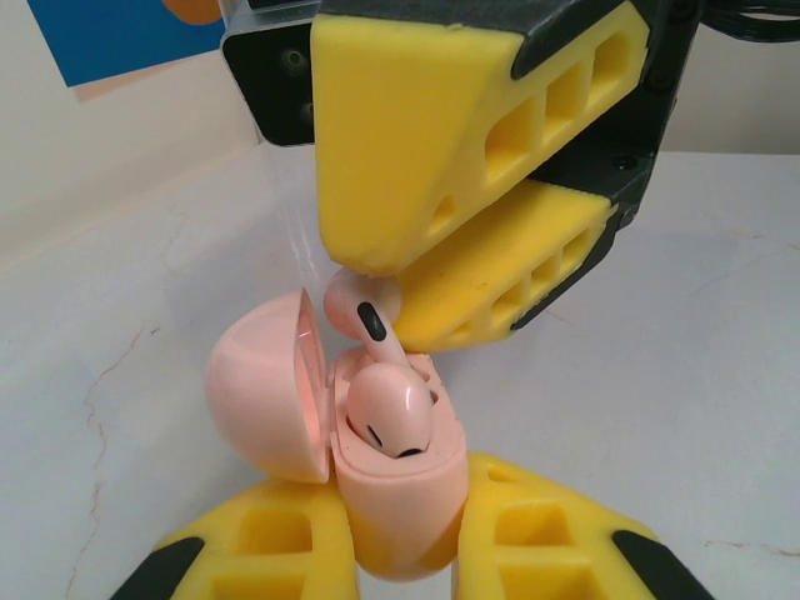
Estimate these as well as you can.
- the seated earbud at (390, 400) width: 1.3 cm
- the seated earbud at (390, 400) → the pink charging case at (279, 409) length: 1.6 cm
